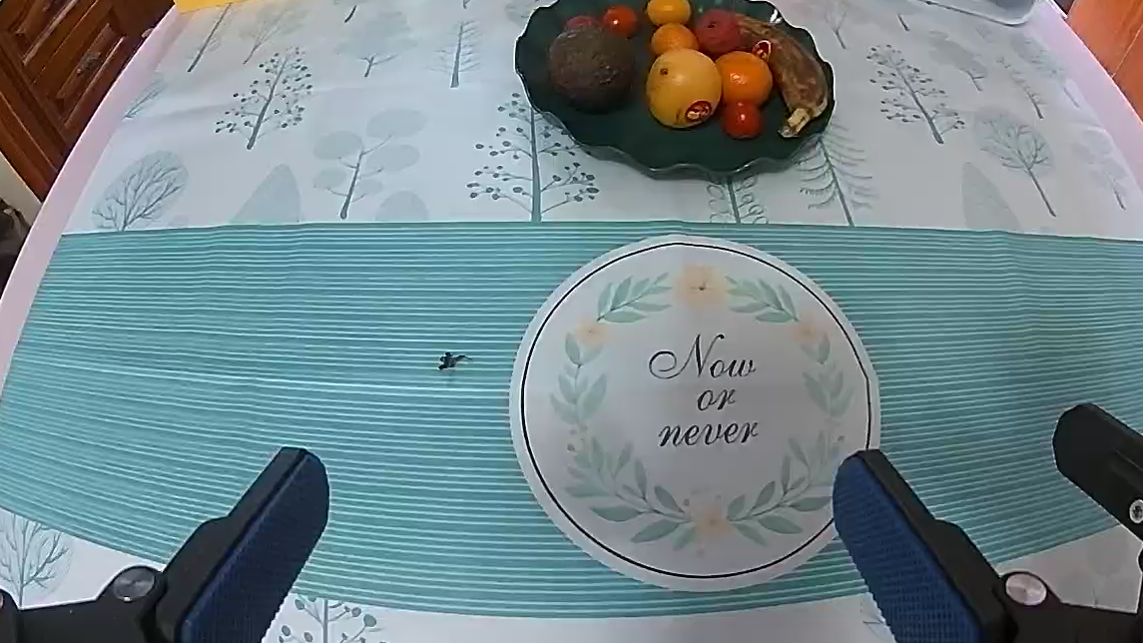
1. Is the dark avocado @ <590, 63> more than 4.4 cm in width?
Yes
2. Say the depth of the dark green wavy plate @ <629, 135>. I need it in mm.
It's 411 mm away.
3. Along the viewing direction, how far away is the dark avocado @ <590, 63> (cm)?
Roughly 38.4 cm from the viewpoint.
